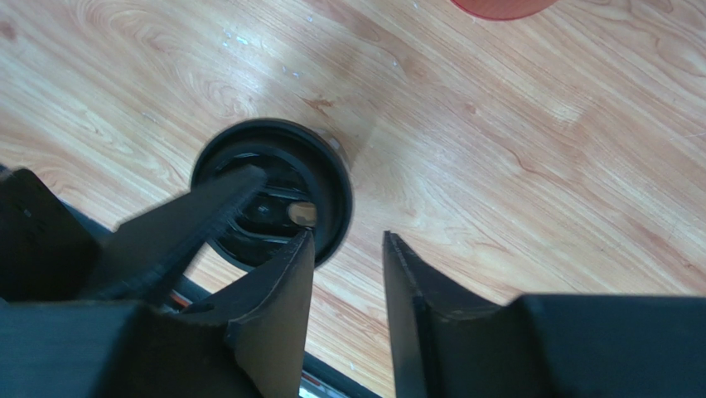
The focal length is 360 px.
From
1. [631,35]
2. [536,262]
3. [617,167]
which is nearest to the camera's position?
[631,35]

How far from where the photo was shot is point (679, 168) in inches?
9.99

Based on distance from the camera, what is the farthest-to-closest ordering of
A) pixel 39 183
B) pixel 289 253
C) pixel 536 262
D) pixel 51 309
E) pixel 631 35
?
pixel 536 262 > pixel 631 35 > pixel 39 183 > pixel 289 253 > pixel 51 309

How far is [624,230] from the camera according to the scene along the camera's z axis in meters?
0.271

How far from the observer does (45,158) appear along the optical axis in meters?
0.318

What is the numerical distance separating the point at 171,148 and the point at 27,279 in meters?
0.200

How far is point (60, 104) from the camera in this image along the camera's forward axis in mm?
301

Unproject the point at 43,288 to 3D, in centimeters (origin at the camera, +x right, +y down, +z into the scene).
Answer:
(-10.4, 3.1, 12.0)

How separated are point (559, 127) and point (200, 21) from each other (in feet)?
0.908

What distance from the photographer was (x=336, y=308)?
12.71 inches

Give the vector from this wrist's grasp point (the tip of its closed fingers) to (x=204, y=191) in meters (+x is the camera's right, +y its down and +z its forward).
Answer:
(-0.062, -0.020, 0.004)

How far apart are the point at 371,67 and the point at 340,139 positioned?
0.058m

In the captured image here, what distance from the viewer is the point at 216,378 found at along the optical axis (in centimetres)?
5.4

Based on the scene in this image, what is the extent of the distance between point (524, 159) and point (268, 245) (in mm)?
197

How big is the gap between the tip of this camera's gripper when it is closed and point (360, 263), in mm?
163

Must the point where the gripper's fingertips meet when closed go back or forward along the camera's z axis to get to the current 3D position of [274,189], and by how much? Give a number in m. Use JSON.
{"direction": "forward", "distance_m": 0.025}

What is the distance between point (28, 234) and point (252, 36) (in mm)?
199

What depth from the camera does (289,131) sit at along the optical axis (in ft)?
0.577

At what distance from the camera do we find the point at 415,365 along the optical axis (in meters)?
0.075

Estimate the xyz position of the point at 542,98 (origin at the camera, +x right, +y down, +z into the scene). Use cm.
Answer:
(13.7, -7.0, 25.2)

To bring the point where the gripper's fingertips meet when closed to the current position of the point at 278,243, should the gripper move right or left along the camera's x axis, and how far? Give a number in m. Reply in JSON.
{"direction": "left", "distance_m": 0.036}

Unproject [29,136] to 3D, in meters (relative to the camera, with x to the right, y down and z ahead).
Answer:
(-0.283, -0.053, 0.314)

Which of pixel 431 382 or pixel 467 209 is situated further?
pixel 467 209

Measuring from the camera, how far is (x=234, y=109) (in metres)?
0.283

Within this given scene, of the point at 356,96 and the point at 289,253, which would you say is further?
the point at 356,96

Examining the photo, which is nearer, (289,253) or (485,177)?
(289,253)

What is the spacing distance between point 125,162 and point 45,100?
0.273ft
